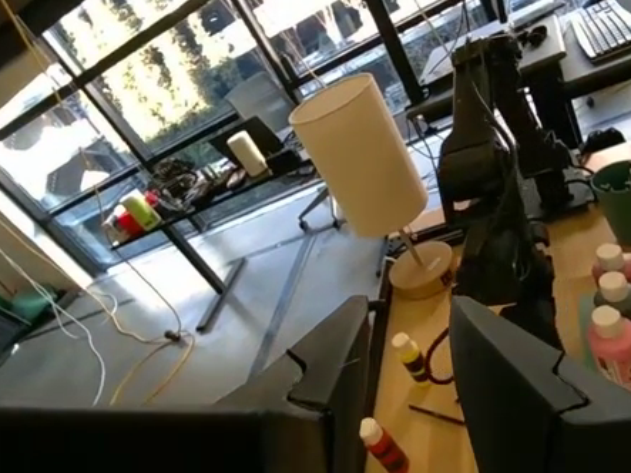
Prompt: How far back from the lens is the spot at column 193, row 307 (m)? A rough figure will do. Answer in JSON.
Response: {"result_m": 3.46}

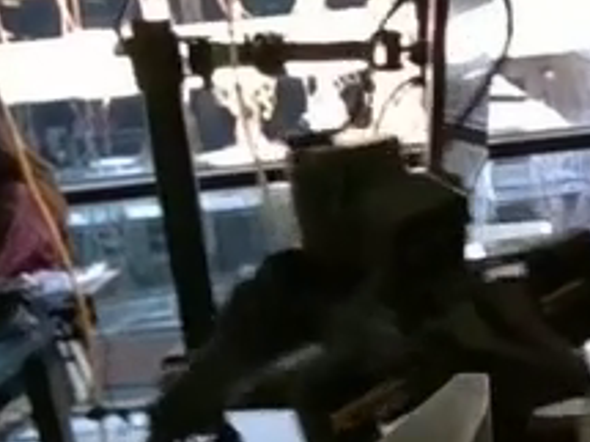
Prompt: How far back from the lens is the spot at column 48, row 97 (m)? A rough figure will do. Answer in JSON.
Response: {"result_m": 3.40}

